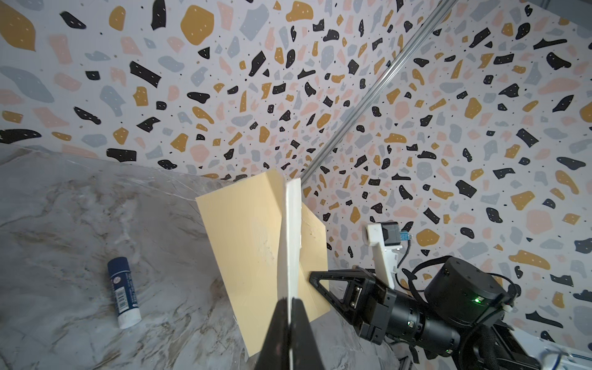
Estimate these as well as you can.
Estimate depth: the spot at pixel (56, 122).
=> 39.1 centimetres
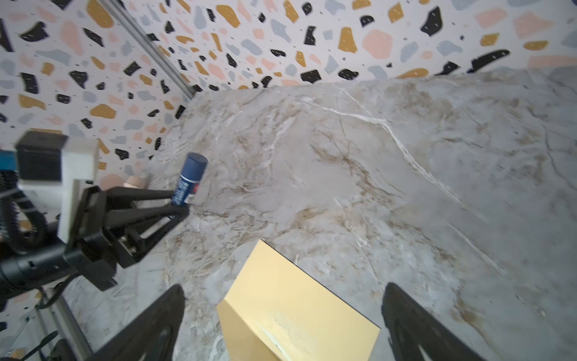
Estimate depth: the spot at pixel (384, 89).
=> 42.9 centimetres
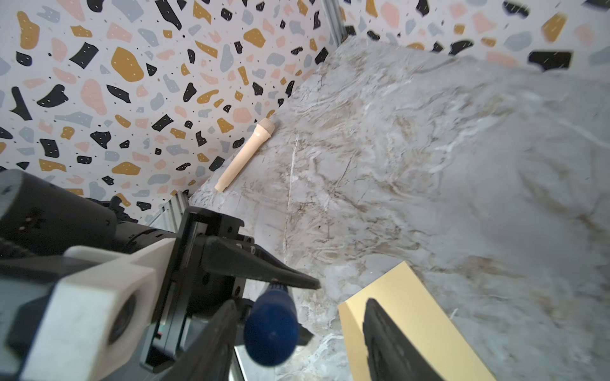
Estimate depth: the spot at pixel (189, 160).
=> 68.6 centimetres
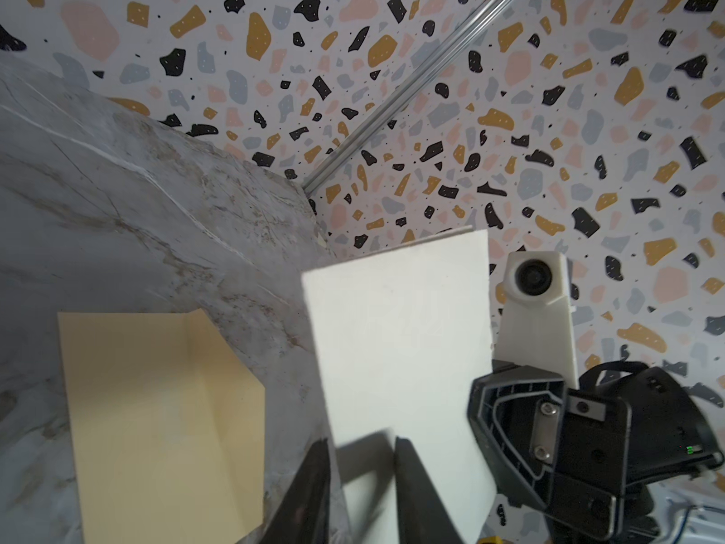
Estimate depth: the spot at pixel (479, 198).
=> 69.0 centimetres
